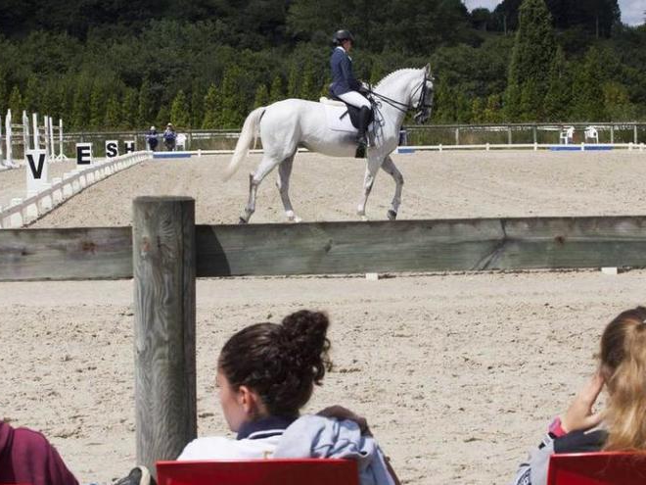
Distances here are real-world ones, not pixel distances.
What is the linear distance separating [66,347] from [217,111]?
5716 cm

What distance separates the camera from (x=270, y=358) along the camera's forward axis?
307 centimetres

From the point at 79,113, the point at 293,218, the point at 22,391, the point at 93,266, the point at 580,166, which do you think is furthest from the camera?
the point at 79,113

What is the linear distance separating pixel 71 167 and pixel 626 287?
29.1m

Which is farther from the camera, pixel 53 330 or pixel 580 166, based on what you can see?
pixel 580 166

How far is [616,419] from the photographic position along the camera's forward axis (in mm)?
3014

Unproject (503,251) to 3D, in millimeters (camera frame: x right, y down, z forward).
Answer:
(652, 32, 4770)

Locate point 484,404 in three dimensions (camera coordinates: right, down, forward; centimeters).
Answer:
(81, 82, 668)

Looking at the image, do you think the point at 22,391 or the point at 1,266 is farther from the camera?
the point at 22,391

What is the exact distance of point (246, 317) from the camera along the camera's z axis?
9.29 m

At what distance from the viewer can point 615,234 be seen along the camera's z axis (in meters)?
4.86

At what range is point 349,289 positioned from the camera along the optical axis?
421 inches

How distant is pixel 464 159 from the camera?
3848 cm

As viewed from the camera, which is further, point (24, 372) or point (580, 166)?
point (580, 166)

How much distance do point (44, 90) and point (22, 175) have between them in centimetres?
3532

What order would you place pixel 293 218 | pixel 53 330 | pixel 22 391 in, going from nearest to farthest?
pixel 22 391, pixel 53 330, pixel 293 218

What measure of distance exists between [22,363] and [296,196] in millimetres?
13323

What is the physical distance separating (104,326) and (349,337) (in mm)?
1748

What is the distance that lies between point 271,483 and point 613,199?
17.2 metres

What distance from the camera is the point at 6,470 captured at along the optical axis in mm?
2977

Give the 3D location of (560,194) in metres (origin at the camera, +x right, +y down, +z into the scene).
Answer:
(3.73, -0.75, 20.76)

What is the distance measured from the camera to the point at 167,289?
423 centimetres

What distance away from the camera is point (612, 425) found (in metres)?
3.03
